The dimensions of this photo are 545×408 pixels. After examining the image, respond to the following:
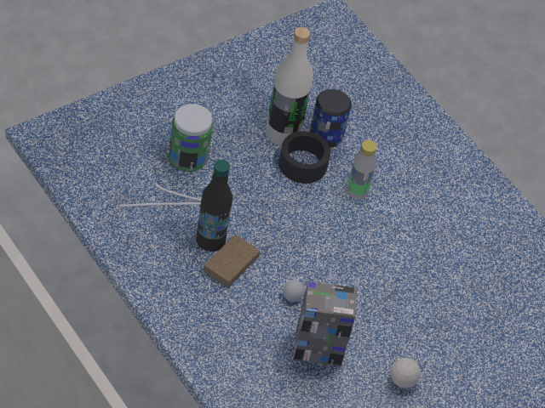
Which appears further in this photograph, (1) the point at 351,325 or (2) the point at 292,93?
(2) the point at 292,93

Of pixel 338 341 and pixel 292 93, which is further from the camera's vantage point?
pixel 292 93

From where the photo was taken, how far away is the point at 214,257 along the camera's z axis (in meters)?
3.005

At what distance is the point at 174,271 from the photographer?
3001mm

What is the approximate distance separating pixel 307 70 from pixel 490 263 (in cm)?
53.6

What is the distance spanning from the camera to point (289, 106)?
10.296 ft

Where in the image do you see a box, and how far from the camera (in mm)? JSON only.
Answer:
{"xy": [324, 323], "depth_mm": 2804}

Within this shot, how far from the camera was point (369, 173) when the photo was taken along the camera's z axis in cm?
310.6

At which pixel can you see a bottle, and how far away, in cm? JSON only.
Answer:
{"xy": [215, 209], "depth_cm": 293.6}

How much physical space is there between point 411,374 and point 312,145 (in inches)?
23.28

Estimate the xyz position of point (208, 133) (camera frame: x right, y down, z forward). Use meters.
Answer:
(-0.129, -0.141, 3.089)

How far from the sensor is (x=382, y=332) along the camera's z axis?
116.95 inches

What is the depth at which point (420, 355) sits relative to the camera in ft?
9.672

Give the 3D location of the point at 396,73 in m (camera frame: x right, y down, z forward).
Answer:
(0.274, -0.289, 3.406)

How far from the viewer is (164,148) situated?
3.192m

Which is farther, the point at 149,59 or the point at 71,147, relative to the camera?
the point at 149,59

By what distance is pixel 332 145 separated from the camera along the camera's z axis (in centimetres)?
323.9

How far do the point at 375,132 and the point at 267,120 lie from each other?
24.2cm

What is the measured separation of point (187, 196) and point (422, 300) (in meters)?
0.516
